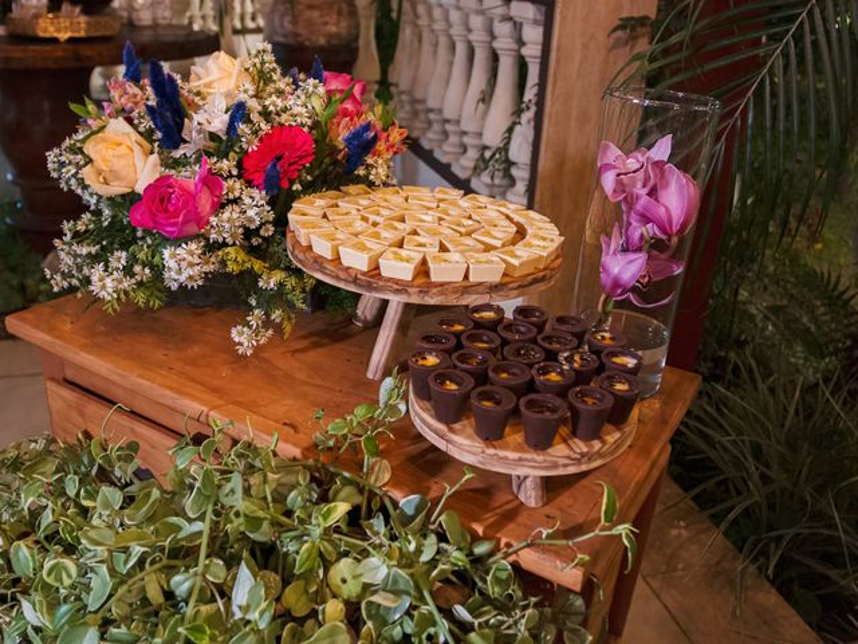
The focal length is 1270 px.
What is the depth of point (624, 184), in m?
1.201
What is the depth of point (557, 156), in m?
1.671
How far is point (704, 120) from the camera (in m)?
1.229
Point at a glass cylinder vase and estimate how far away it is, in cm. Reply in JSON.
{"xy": [607, 213], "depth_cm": 125.5}
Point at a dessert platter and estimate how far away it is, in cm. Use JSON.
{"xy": [421, 250], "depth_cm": 120.7}
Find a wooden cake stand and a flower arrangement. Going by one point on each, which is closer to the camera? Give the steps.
Wooden cake stand: at (406, 295), depth ≈ 117.7 cm
Flower arrangement: at (212, 181), depth ≈ 130.8 cm
Depths: 117.7 < 130.8
Answer: wooden cake stand
